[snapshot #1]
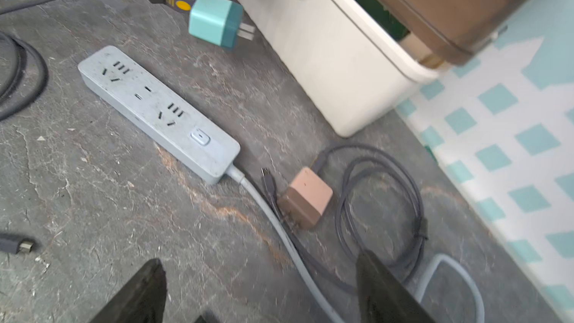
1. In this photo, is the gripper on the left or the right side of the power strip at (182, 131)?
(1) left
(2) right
(2) right
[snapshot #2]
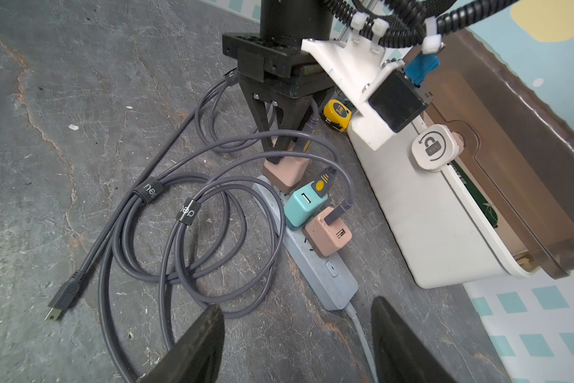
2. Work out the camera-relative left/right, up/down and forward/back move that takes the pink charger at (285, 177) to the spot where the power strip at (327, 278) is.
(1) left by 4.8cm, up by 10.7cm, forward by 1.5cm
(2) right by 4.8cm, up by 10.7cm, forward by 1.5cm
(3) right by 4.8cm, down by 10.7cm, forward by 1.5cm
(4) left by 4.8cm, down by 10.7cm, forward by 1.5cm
(3) right by 4.8cm, down by 10.7cm, forward by 1.5cm
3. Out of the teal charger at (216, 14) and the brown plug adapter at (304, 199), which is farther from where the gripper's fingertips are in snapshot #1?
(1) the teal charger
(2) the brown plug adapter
(1) the teal charger
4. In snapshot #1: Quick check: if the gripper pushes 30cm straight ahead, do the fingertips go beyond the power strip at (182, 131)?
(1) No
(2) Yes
(2) Yes
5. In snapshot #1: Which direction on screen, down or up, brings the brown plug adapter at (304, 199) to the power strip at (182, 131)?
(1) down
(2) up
(2) up
